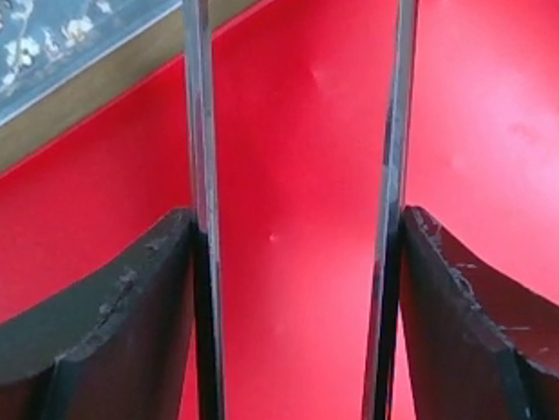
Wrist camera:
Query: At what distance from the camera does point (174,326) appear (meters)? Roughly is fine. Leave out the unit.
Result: 0.13
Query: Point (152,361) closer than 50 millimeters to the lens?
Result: no
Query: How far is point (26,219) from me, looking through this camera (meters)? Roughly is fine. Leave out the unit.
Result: 0.24
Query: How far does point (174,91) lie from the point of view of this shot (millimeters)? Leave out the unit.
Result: 232
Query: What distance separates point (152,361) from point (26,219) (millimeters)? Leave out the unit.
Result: 149
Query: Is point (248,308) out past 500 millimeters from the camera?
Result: no
